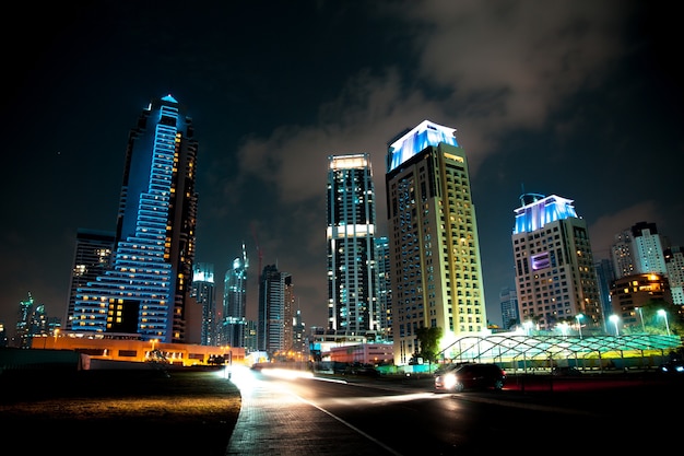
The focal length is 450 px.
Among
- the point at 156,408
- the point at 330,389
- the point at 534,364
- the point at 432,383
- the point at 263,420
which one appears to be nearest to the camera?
the point at 263,420

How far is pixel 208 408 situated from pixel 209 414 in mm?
2823

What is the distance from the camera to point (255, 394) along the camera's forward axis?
3073 centimetres

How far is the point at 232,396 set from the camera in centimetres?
2811

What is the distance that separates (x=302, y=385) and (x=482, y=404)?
23702mm

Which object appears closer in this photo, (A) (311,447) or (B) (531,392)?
(A) (311,447)

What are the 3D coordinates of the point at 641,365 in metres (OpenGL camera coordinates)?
(38.58, -17.71, -58.28)

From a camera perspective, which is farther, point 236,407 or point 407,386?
point 407,386

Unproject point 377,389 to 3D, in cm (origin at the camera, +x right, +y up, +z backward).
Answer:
(271, -1232, -3453)

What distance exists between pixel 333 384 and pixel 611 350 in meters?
58.7

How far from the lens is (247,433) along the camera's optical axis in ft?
45.5

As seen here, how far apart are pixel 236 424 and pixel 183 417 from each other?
3.14 m

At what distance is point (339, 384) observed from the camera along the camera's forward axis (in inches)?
1700

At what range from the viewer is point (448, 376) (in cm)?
2952

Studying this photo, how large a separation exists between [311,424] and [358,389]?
65.6 ft

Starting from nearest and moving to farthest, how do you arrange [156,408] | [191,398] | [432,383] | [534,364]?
[156,408]
[191,398]
[432,383]
[534,364]

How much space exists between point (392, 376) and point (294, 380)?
49.3ft

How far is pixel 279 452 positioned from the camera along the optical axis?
434 inches

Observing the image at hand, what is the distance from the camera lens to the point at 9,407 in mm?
21062

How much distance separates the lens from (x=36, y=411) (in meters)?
19.3

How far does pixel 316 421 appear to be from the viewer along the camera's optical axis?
16234mm

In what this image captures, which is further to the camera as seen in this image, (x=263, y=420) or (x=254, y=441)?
(x=263, y=420)

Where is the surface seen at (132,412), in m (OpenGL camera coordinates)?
(-8.84, -7.80, -19.14)
